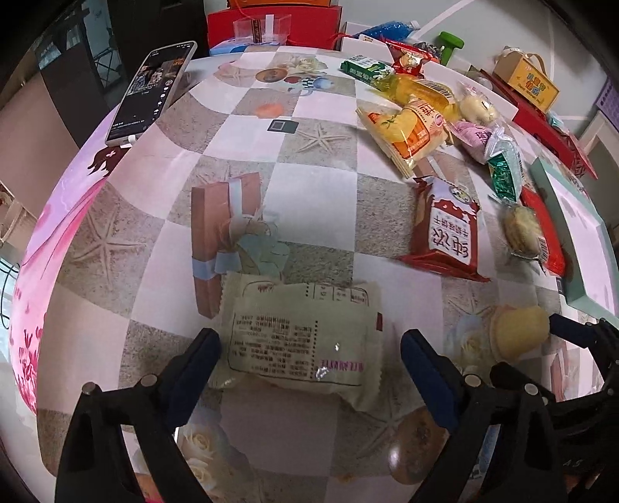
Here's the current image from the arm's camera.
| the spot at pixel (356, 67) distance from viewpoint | 228mm |
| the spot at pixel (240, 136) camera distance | 178mm |
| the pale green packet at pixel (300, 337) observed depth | 107mm |
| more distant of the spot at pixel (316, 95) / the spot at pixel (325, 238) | the spot at pixel (316, 95) |
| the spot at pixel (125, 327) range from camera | 103mm |
